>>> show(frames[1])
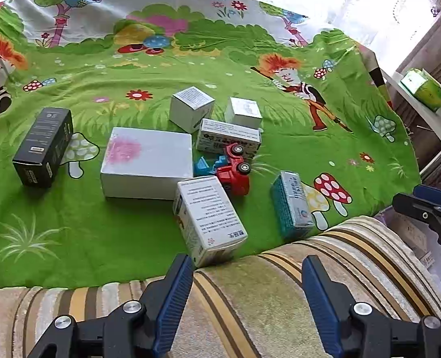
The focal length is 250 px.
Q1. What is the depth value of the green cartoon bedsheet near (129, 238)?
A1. 8.4 inches

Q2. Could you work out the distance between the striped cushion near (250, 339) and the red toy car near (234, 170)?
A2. 6.7 inches

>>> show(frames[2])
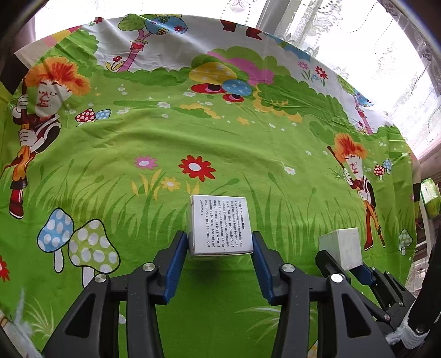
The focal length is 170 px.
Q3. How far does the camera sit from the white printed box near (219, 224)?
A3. 4.2 inches

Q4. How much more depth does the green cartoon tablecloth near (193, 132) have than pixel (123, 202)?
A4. 2.6 inches

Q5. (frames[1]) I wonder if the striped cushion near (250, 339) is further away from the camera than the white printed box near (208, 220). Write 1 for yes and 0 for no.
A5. 0

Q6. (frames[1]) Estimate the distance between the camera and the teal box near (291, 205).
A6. 9.7 inches

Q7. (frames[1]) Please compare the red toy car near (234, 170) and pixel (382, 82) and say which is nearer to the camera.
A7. The red toy car near (234, 170)

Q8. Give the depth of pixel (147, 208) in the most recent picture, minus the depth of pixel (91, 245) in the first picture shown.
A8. -1.9 inches

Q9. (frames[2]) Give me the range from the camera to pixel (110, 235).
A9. 5.1 inches

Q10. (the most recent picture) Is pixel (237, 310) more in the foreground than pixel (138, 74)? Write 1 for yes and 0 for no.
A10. 1

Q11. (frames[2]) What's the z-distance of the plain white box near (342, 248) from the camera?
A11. 4.9 inches

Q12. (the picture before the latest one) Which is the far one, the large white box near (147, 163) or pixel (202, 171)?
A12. Pixel (202, 171)

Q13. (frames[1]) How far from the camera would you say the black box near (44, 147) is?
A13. 7.9 inches

